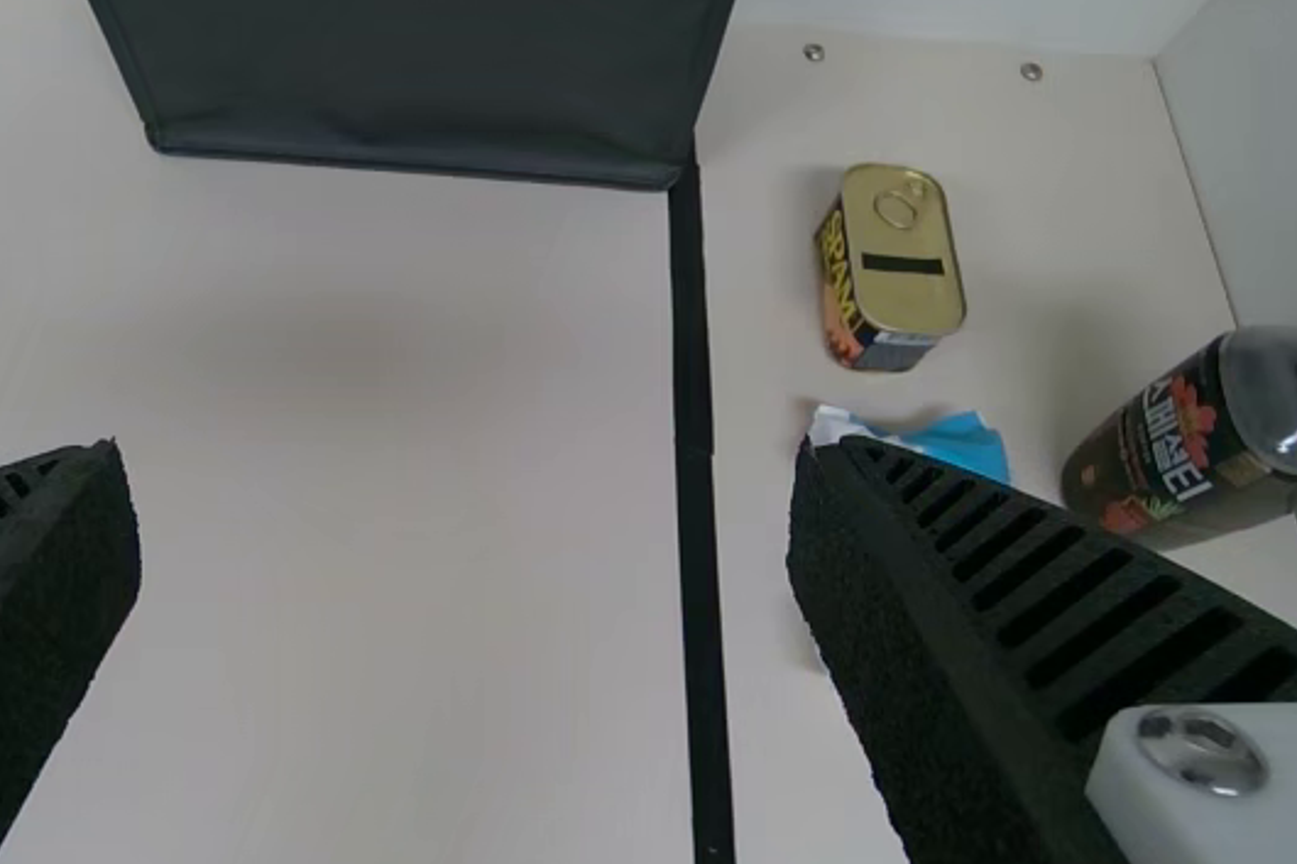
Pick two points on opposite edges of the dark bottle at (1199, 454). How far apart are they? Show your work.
Actual size ≈ 7.2 cm
Edge pixels: (1174, 367), (1221, 532)
Size in the image = √((1221 − 1174)² + (532 − 367)²) = 172 px
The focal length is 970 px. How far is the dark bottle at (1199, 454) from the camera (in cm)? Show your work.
Depth = focal length × actual size ÷ size in the image = 970 × 7.2 ÷ 172 = 40.6 cm
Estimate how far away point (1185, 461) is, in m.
0.393
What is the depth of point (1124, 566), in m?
0.082
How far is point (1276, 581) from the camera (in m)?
0.467
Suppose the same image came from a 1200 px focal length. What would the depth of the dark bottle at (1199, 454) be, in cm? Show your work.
Depth = focal length × actual size ÷ size in the image = 1200 × 7.2 ÷ 172 = 50.2 cm
